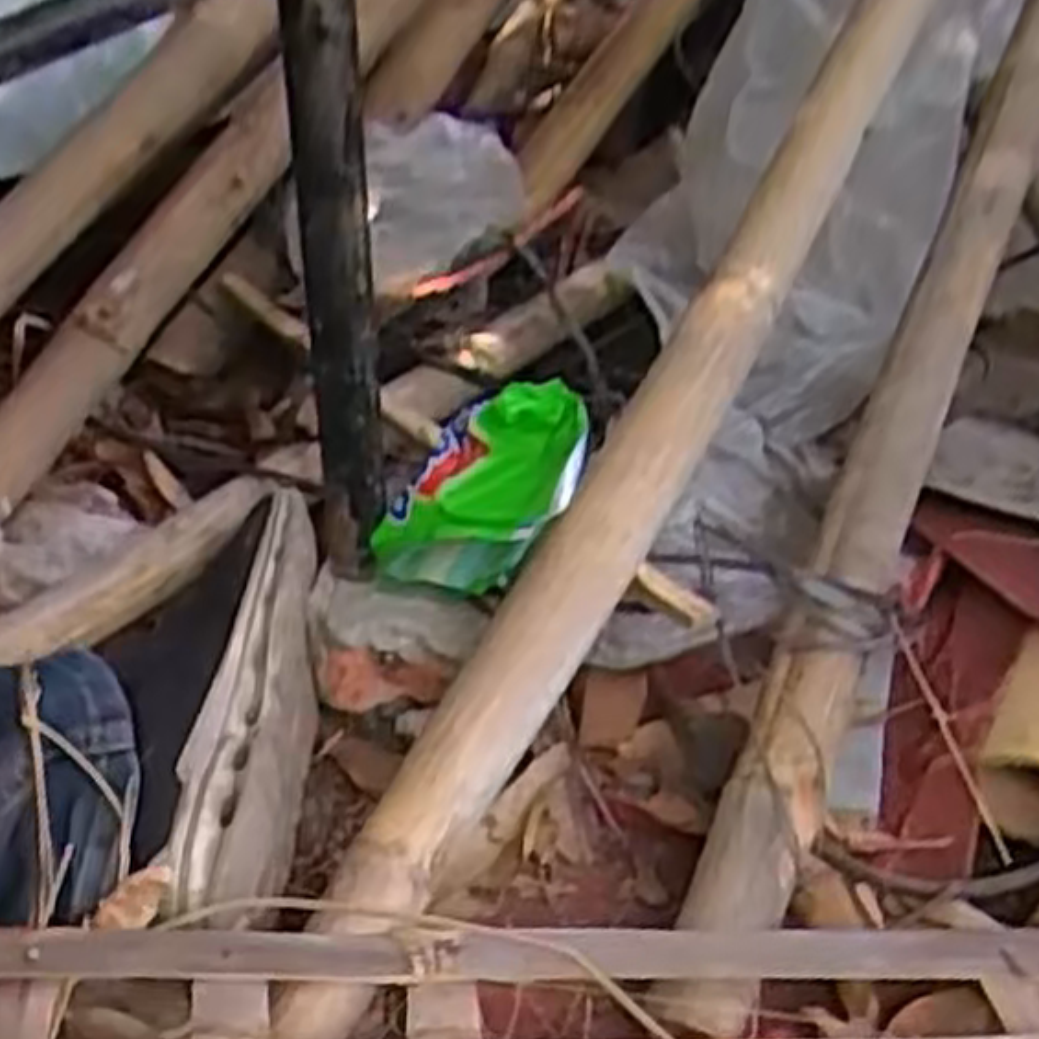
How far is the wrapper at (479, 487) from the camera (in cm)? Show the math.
Endpoints: (560, 379), (417, 584)
Actual size: about 12.6 cm
Size in the image = sqrt((560 - 417)^2 + (584 - 379)^2) = 250 px
Focal length: about 1460 px
Depth = focal length * actual size / size in the image = 1460 * 12.6 / 250 = 73.6 cm
